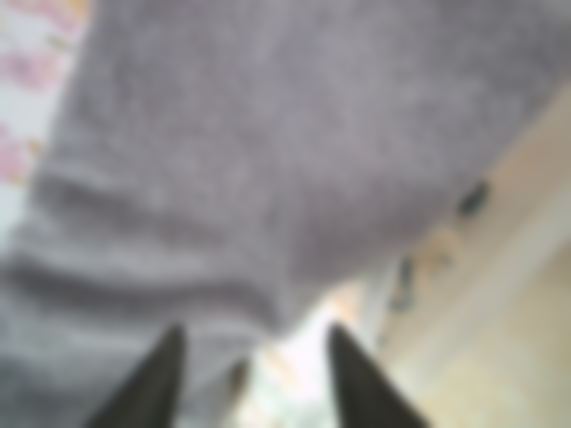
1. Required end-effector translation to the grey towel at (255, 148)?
0.1 cm to the left; 5.5 cm up; 6.8 cm forward.
